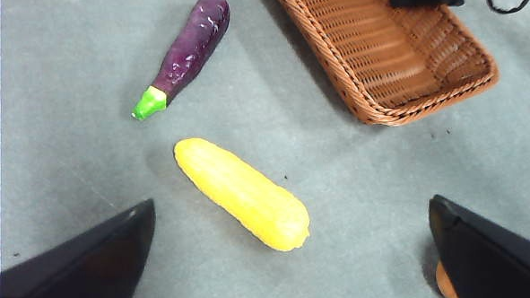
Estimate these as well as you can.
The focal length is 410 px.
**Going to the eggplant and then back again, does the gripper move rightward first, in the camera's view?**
no

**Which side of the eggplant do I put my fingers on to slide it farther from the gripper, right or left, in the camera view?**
right

